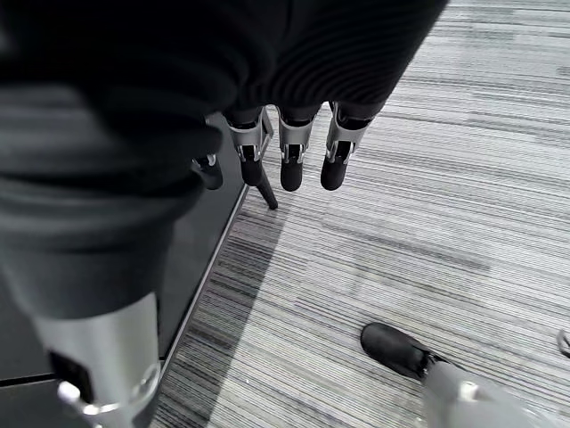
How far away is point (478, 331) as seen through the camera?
50.4 centimetres

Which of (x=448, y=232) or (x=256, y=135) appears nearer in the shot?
(x=256, y=135)

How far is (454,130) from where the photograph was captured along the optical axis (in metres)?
0.642

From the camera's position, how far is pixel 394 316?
545mm

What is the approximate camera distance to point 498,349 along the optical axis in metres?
0.488

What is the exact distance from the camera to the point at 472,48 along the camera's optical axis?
701 millimetres

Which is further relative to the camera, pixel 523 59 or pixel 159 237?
pixel 523 59

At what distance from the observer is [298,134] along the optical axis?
14.3 cm

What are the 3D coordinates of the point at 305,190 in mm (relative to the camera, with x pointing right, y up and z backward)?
(85, 91, -683)

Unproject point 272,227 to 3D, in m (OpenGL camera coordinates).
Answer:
(0.004, 0.000, -0.673)

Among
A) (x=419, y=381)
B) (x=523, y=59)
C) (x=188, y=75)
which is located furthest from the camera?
(x=523, y=59)

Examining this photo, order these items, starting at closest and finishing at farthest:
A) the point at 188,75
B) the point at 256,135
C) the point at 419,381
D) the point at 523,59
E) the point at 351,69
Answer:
the point at 188,75 → the point at 351,69 → the point at 256,135 → the point at 419,381 → the point at 523,59

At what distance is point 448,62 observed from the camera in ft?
2.307

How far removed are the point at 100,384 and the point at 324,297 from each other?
55.8 centimetres

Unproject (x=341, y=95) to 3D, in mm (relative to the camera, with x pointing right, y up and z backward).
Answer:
(21, 39, -83)

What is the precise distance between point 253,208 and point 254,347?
0.322 metres

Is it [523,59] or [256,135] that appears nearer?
[256,135]

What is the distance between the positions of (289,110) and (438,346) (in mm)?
569

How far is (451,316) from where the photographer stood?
522mm

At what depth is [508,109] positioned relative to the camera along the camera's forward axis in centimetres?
62.8

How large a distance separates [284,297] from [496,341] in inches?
15.35

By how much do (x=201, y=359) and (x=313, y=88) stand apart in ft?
2.122

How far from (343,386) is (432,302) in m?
0.233
